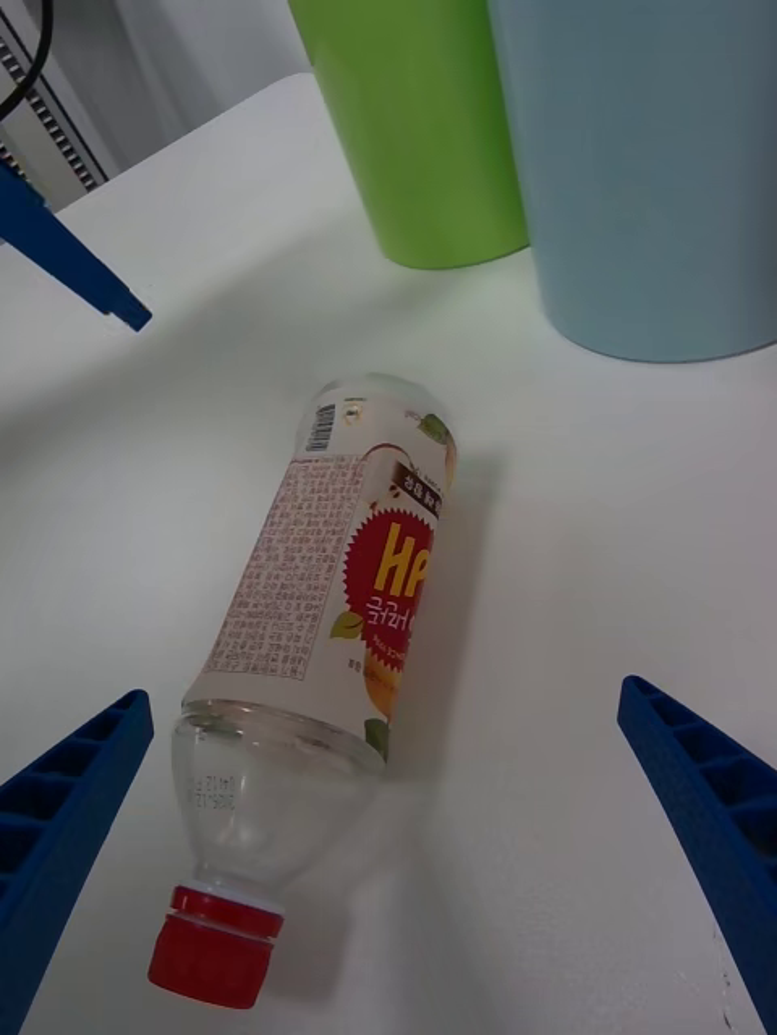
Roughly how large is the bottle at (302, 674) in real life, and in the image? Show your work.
True size ≈ 20.9 cm
Opposite edges: (195, 997), (401, 380)
Size in pixels = √((401 − 195)² + (997 − 380)²) = 650 px
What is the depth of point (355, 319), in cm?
40.8
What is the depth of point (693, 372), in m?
0.290
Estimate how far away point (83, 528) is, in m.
0.368
